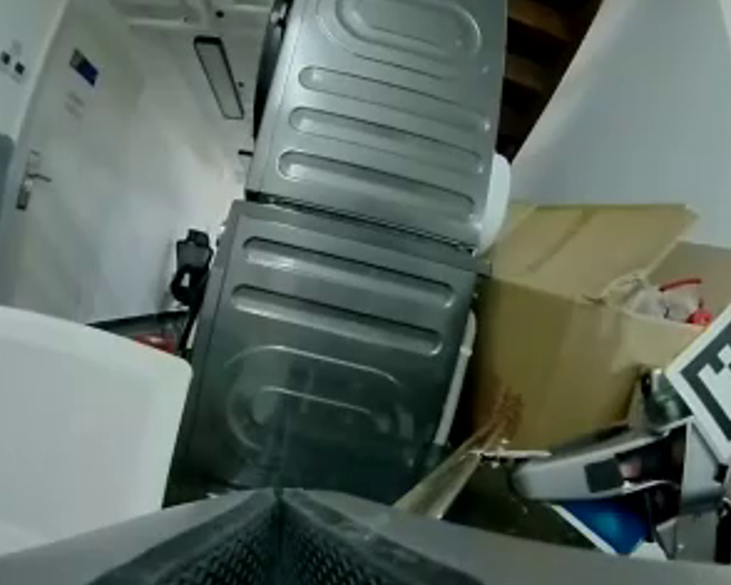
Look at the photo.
depth of point (85,80)
Round it.
Maybe 1.79 m.
Is it point (558,484) or point (359,416) that's farther from the camera?
Point (359,416), by depth.
Find the depth of point (548,177). Round it.
Approximately 2.04 m.
distance camera point (376,257)
Round it.
Roughly 0.74 m.
Checking: how far is point (558,484) from point (548,177)? Round it.
Straight line: 2.15 m.
